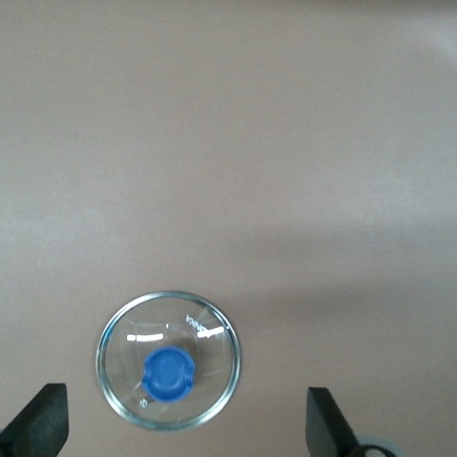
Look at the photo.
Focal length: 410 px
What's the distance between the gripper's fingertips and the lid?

289 mm

